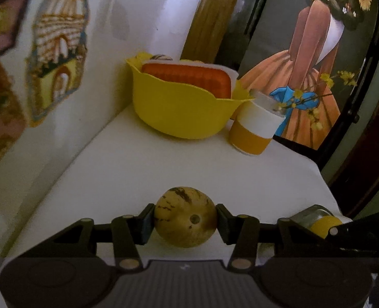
Question: How far is the white table located at (137, 168) from the round streaked yellow fruit located at (184, 216), in meters? Leave out the unit.
Answer: 0.122

Question: How far off is the round streaked yellow fruit located at (184, 216) from whoever took this picture, in meters? Leave out the unit.
Answer: 0.121

Question: What's the range from the camera to the point at (85, 282), in meters? Leave out the unit.
Answer: 0.043

Question: For this image, determine the depth of the white table located at (137, 168). In meters, please. Leave out the unit.
Answer: 0.224

Question: Camera-to-point at (132, 158) range, in meters? Leave out the unit.
Answer: 0.237

Question: The point at (52, 166) closer than the point at (143, 69)?
Answer: yes

Question: For my depth test, please say which of the point at (221, 7) and the point at (70, 151) is the farther object.
Answer: point at (221, 7)

Question: What distance separates the point at (269, 249) from the point at (70, 151), in meters? Leave out the unit.
Answer: 0.247

